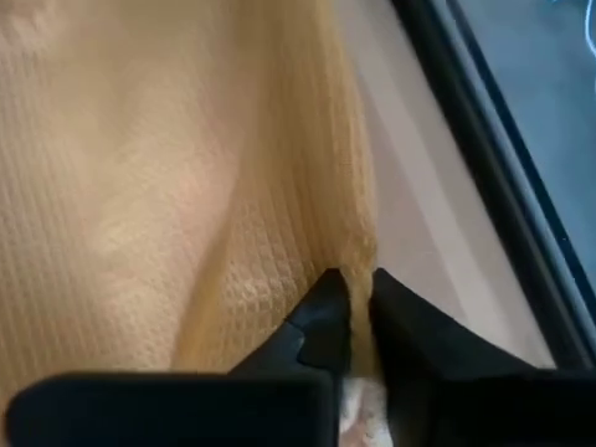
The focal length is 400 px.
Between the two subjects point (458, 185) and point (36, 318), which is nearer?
point (36, 318)

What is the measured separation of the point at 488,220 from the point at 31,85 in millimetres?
258

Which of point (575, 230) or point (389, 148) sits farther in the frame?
point (575, 230)

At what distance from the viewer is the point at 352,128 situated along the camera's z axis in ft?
0.399

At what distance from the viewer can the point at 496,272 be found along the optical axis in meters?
0.253

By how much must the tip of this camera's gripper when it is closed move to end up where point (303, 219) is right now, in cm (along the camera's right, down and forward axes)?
(-1.3, -2.0, 2.3)

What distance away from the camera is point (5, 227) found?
14.7 cm

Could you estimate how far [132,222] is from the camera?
162 mm

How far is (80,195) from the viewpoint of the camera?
158 millimetres

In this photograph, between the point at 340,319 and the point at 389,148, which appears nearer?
the point at 340,319

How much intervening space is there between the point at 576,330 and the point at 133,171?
27.6 cm

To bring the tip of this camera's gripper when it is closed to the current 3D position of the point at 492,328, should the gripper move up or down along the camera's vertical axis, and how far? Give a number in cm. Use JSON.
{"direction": "down", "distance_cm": 4.5}

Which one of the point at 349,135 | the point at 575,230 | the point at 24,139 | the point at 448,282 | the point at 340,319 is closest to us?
the point at 340,319

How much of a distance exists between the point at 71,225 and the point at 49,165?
25mm

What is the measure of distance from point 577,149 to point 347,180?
1778 millimetres

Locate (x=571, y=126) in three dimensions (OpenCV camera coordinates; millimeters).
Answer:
(1084, -386, 1535)

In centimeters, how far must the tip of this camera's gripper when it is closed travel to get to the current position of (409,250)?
13.4

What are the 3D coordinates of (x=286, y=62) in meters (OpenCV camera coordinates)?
(-0.004, -0.059, 0.147)

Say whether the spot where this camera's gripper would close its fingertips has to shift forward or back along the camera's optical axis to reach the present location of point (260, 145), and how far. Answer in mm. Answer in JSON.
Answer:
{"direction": "forward", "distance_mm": 49}

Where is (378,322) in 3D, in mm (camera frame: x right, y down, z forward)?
(18, 22, 87)

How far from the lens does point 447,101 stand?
0.278 meters

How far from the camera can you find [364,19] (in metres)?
0.272

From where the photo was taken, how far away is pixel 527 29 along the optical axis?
1.603 m

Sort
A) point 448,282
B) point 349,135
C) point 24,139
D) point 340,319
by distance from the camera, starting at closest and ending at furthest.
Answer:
point 340,319 < point 349,135 < point 24,139 < point 448,282

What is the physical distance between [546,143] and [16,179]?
5.517 ft

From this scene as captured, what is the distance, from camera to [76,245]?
154 mm

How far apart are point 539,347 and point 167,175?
0.243 meters
